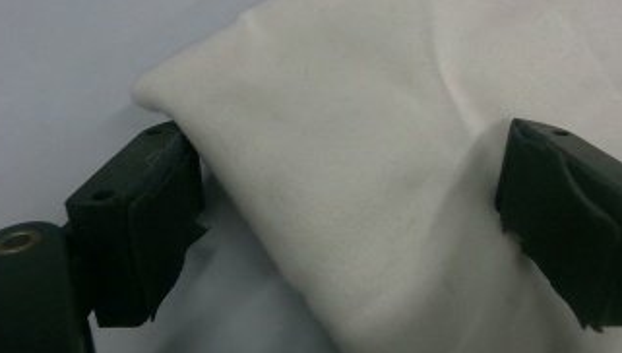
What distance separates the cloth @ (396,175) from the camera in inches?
approx. 4.0 inches
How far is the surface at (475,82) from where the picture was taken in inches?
approx. 4.6 inches
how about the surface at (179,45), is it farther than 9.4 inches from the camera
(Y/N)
N
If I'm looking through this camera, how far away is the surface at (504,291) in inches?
approx. 3.8 inches
